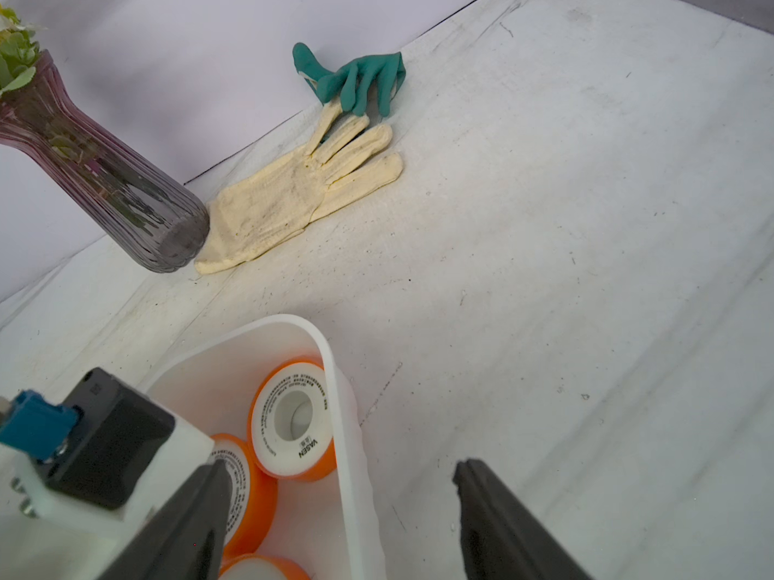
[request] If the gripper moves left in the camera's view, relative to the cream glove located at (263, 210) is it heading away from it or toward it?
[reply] toward it
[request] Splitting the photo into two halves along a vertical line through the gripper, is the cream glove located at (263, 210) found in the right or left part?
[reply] left
